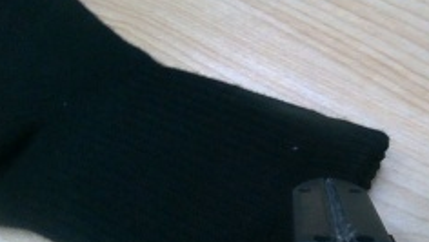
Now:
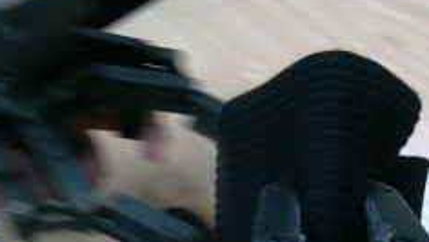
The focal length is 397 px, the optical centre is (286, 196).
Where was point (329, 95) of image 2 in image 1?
moved
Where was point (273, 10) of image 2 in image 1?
out of view
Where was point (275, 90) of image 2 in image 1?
moved
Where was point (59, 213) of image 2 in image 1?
moved
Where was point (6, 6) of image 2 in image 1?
out of view
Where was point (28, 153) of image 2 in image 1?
out of view
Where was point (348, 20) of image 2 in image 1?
out of view
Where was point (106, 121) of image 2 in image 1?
moved
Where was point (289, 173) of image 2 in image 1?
moved
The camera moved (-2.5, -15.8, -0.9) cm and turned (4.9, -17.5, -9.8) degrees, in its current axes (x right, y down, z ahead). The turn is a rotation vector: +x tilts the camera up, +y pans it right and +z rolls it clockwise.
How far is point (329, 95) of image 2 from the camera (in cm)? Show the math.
Match in image 1: it moved, so can't triangulate
Estimated depth ~ 9.3 cm
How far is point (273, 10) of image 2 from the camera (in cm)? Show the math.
Match in image 1: out of view, so can't triangulate
Estimated depth ~ 39.7 cm
